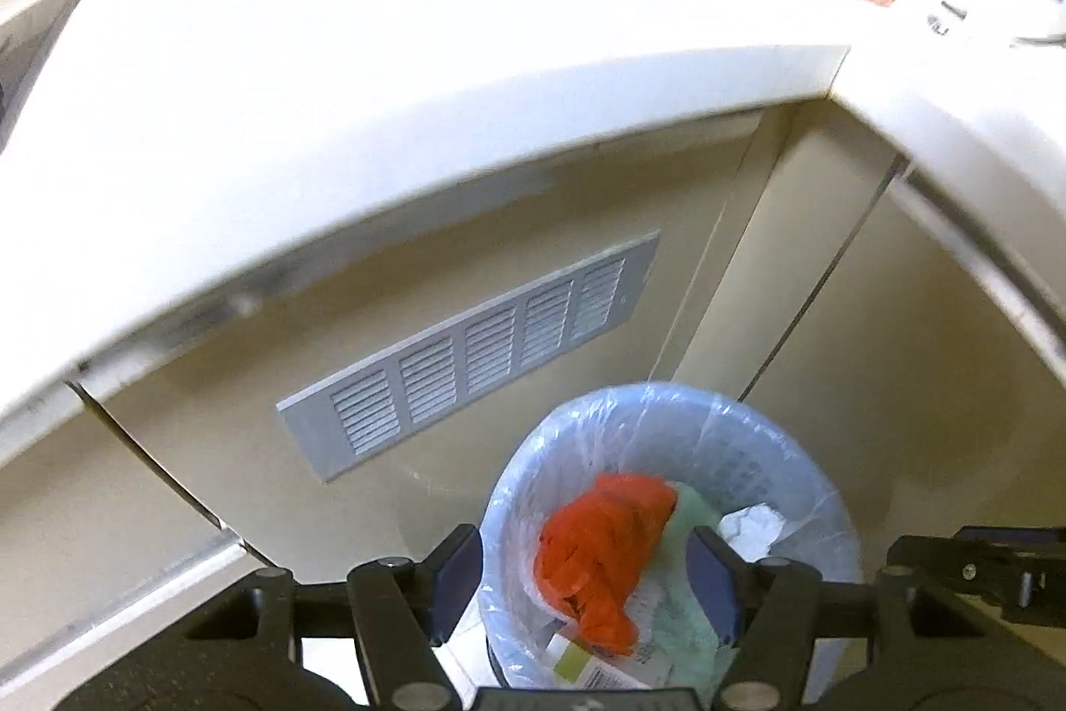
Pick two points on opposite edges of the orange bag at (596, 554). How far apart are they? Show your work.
True span ~ 6.6 cm
Endpoints: (539, 538), (643, 567)
Span in pixels = sqrt((643 - 539)**2 + (567 - 538)**2) = 108 px
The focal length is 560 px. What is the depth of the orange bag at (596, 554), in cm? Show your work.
Depth = focal length * true span / span in pixels = 560 * 6.6 / 108 = 34.2 cm
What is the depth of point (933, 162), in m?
0.23
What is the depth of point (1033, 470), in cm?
27.1
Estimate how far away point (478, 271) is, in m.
0.25
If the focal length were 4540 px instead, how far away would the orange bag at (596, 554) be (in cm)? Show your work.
Depth = focal length * true span / span in pixels = 4540 * 6.6 / 108 = 277.4 cm
